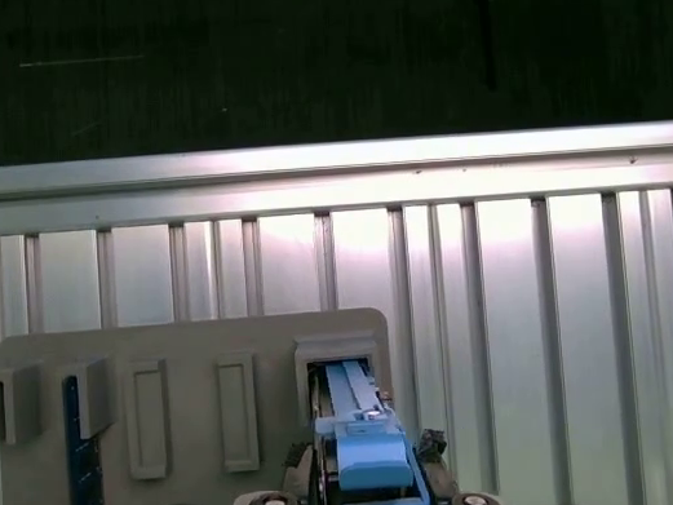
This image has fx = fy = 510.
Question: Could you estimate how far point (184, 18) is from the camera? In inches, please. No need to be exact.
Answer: 43

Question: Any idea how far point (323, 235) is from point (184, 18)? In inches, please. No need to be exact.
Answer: 39

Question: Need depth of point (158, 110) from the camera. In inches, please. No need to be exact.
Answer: 42

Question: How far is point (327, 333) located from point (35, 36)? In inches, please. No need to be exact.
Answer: 45

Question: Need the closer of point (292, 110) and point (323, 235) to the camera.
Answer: point (323, 235)

